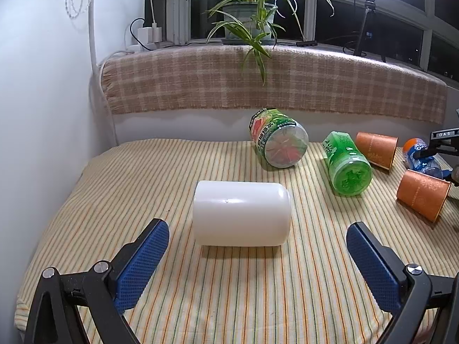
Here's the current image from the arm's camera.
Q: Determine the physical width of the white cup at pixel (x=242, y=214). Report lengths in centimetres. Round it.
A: 10 cm.
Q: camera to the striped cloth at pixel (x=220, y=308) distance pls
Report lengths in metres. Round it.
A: 0.17 m.
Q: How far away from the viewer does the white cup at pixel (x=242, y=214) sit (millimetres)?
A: 202 mm.
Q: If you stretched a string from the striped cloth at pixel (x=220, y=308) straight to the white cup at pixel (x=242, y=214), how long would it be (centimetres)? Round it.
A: 10 cm.
